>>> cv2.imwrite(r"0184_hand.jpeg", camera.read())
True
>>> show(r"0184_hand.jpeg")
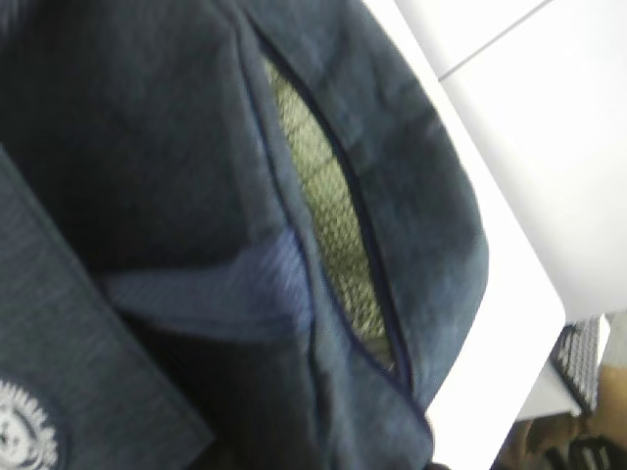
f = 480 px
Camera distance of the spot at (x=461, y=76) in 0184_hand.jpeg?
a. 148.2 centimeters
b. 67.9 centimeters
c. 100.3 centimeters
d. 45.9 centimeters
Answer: d
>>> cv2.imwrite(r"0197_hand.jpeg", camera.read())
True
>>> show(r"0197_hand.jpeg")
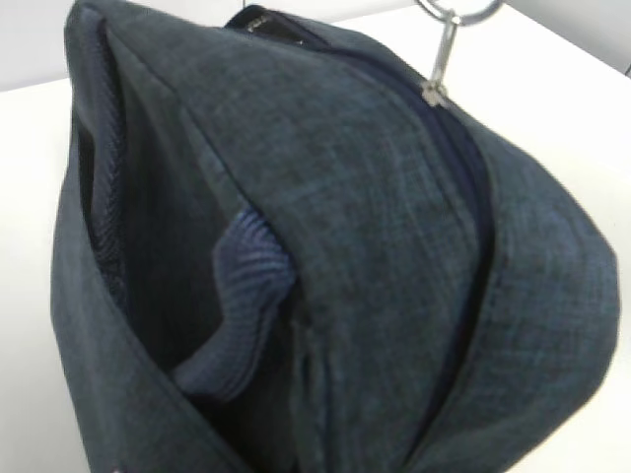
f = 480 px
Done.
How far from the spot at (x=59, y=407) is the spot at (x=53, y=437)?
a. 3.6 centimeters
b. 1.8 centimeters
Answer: b
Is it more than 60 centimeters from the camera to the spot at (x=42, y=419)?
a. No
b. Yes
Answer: a
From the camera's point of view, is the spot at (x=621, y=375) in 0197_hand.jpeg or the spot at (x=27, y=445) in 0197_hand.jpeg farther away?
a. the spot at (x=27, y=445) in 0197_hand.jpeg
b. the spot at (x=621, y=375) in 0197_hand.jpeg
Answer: b
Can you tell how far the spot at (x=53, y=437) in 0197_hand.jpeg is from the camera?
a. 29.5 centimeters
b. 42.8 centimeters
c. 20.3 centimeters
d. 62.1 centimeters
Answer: a
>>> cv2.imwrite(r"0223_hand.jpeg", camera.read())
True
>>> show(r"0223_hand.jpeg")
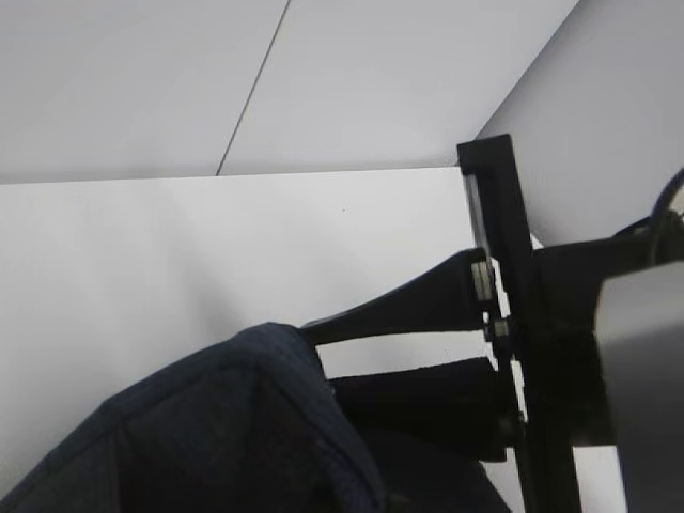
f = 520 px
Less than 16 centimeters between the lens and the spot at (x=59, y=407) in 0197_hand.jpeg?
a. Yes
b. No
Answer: b
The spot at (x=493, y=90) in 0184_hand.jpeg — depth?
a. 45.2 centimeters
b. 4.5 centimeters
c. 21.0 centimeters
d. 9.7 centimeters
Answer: a
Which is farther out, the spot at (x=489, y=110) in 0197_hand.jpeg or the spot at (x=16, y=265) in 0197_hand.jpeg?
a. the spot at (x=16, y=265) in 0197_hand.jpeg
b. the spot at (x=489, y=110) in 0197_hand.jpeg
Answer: b
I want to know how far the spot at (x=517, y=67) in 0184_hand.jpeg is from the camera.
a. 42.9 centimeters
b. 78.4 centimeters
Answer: a
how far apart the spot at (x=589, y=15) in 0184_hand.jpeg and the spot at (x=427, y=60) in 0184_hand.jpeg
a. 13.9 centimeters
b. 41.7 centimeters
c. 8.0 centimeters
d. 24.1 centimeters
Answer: a
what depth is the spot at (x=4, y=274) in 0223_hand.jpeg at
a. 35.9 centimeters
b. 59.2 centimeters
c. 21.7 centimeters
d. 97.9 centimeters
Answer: a
